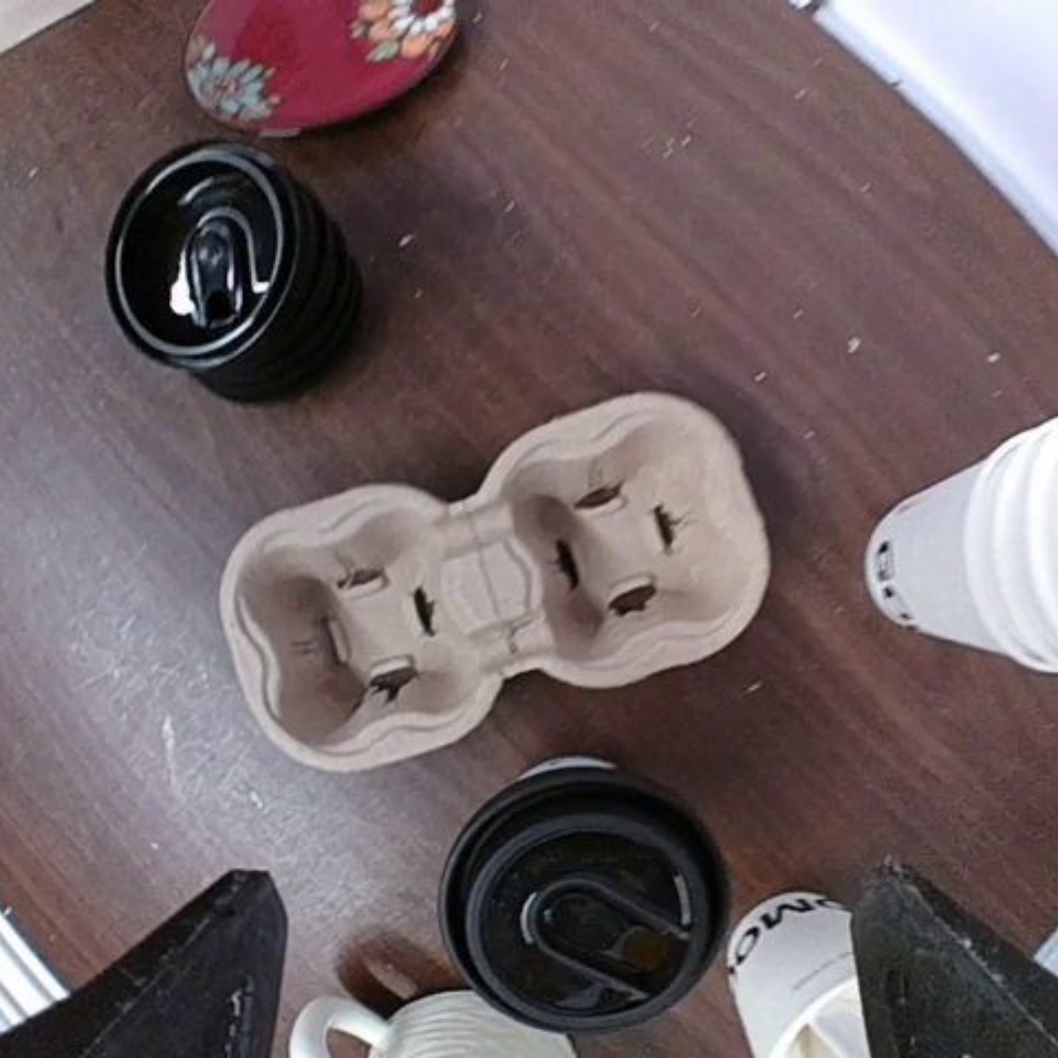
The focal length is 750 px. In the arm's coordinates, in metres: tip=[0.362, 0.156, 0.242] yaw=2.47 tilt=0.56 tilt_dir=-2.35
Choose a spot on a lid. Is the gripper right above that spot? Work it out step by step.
Lid: at (583, 880)
Going straight down, the gripper lands at: (542, 769)
Offset right in the image ≈ 0.010 m
Offset up in the image ≈ -0.030 m
Image right, in the arm's axes = (cos(yaw), sin(yaw)) = (cos(2.47), sin(2.47)) = (-0.783, 0.622)
Image up, in the arm's axes = (-sin(yaw), cos(yaw)) = (-0.622, -0.783)
Move = offset right × image right + offset up × image up = 0.010 × (-0.783, 0.622) + (-0.030) × (-0.622, -0.783) = (0.011, 0.030) m
Goal = tip + move = (0.362, 0.156) + (0.011, 0.030) = (0.373, 0.186) m
Length of the move = √(0.011² + 0.030²) = 0.032 m
Lined up (within 0.02 m)? 0.032 ≥ 0.02, so no
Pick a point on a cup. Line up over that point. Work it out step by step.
Cup: at (441, 1026)
Going straight down, the gripper lands at: (542, 769)
Offset right in the image ≈ -0.045 m
Offset up in the image ≈ -0.135 m
Image right, in the arm's axes = (cos(yaw), sin(yaw)) = (cos(2.47), sin(2.47)) = (-0.783, 0.622)
Image up, in the arm's axes = (-sin(yaw), cos(yaw)) = (-0.622, -0.783)
Move = offset right × image right + offset up × image up = -0.045 × (-0.783, 0.622) + (-0.135) × (-0.622, -0.783) = (0.119, 0.078) m
Goal = tip + move = (0.362, 0.156) + (0.119, 0.078) = (0.481, 0.234) m
Length of the move = √(0.119² + 0.078²) = 0.142 m
Lined up to begin with (within 0.02 m)? 0.142 ≥ 0.02, so no
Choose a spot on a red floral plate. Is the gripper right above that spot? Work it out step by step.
Red floral plate: at (278, 67)
Going straight down, the gripper lands at: (542, 769)
Offset right in the image ≈ -0.139 m
Offset up in the image ≈ 0.343 m
Image right, in the arm's axes = (cos(yaw), sin(yaw)) = (cos(2.47), sin(2.47)) = (-0.783, 0.622)
Image up, in the arm's axes = (-sin(yaw), cos(yaw)) = (-0.622, -0.783)
Move = offset right × image right + offset up × image up = -0.139 × (-0.783, 0.622) + 0.343 × (-0.622, -0.783) = (-0.105, -0.355) m
Goal = tip + move = (0.362, 0.156) + (-0.105, -0.355) = (0.257, -0.199) m
Length of the move = √((-0.105)² + (-0.355)²) = 0.370 m
Lined up (within 0.02 m)? 0.370 ≥ 0.02, so no
